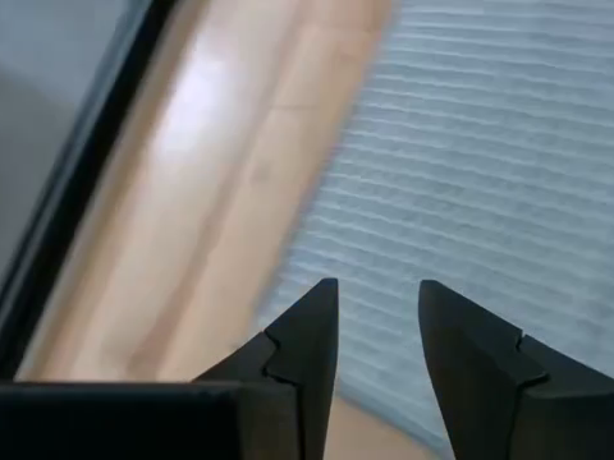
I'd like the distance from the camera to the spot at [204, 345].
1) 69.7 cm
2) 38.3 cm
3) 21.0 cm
3)
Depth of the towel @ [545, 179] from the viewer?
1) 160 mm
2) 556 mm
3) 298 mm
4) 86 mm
1)
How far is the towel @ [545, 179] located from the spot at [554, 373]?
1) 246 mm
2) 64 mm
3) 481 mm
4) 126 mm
4)
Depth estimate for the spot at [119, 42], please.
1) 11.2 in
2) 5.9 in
1)
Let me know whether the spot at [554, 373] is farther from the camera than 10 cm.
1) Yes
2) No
2)
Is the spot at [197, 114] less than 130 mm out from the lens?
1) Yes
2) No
2)
